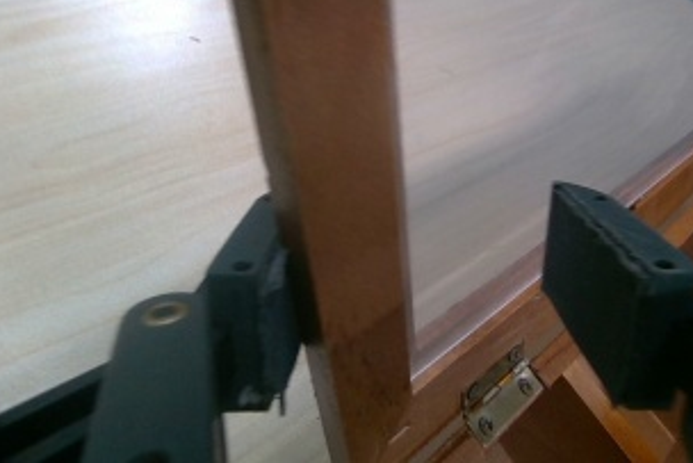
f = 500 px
[INFO] the brass hinges_width: 1 centimeter
[INFO] viewer distance to the brass hinges: 11 centimeters
